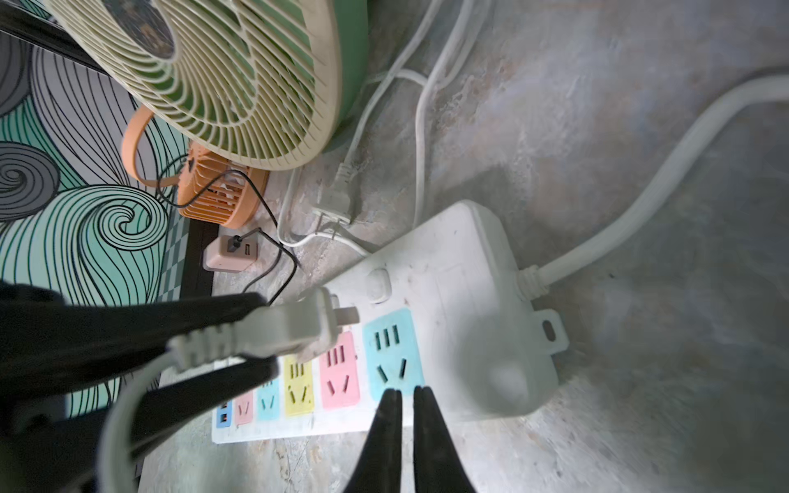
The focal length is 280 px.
Keeping the gripper fixed, to line up with it the grey-white plug at <294, 325> would have to be pushed in this view to the right.
the grey-white plug at <294, 325> is the destination; in depth from the camera, the pale blue square at <386, 354> goes closer
